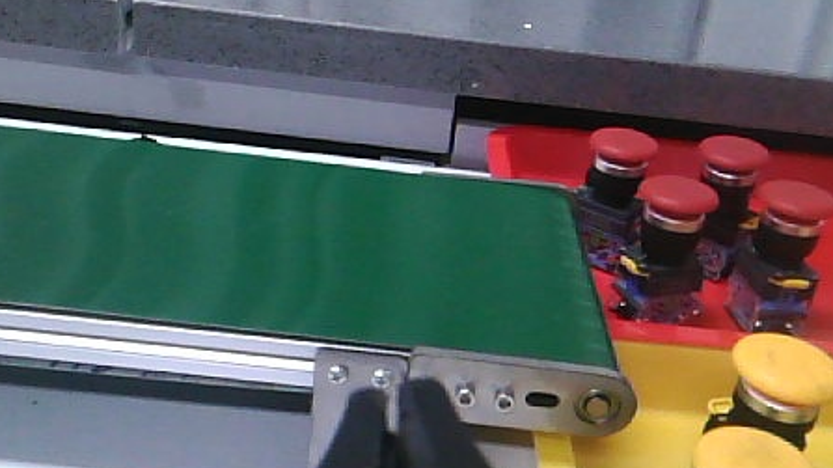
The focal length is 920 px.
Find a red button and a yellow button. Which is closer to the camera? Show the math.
Red button: at (615, 144), depth ~ 49.9 cm
Yellow button: at (787, 368), depth ~ 32.7 cm
Comparison: 32.7 < 49.9
Answer: yellow button
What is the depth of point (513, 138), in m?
0.62
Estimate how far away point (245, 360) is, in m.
0.33
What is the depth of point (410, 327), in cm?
33.9
